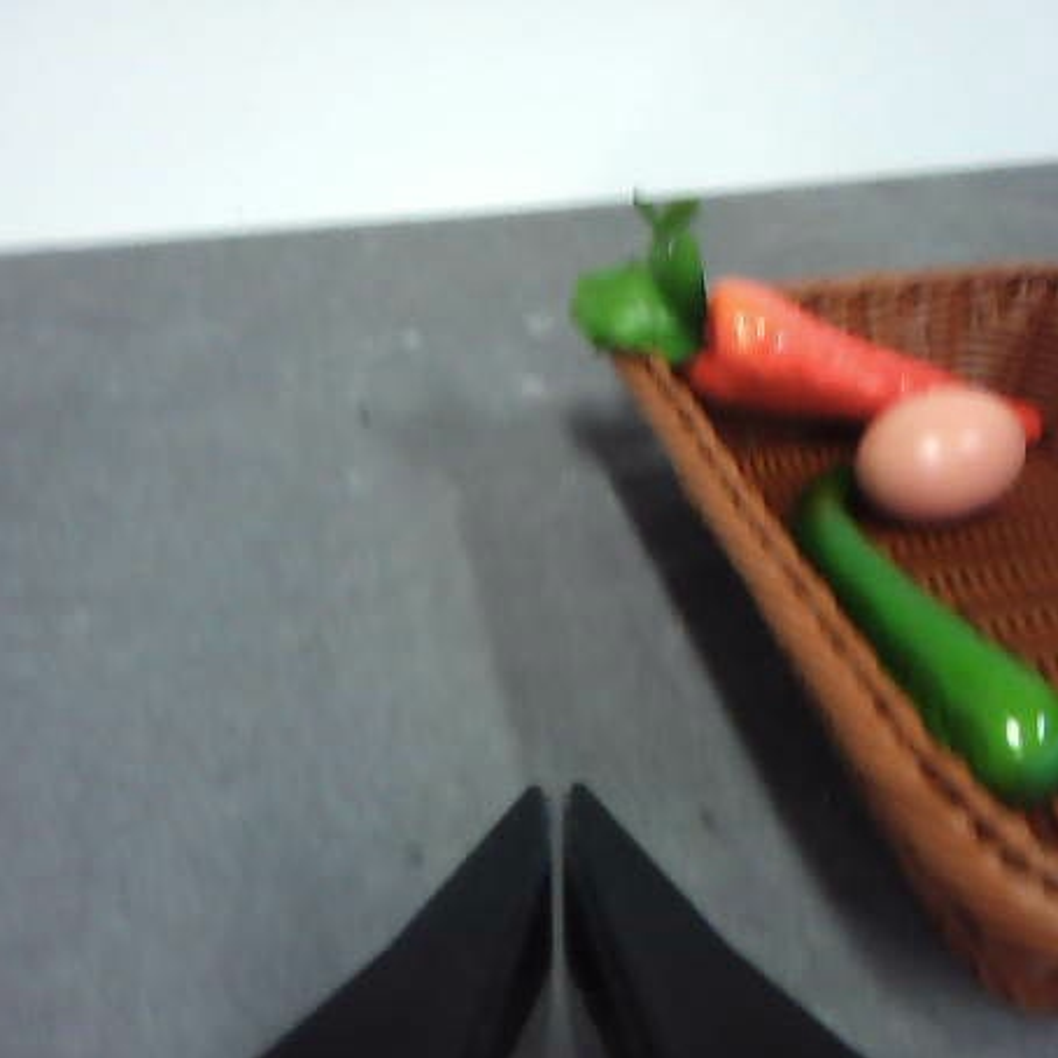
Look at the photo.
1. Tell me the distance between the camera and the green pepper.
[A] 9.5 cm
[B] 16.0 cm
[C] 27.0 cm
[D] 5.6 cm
C
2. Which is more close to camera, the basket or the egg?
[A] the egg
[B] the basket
B
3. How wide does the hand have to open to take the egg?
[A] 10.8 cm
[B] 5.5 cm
B
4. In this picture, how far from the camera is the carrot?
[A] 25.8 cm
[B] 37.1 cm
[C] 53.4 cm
B
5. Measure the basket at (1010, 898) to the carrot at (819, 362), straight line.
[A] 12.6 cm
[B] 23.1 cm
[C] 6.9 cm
B
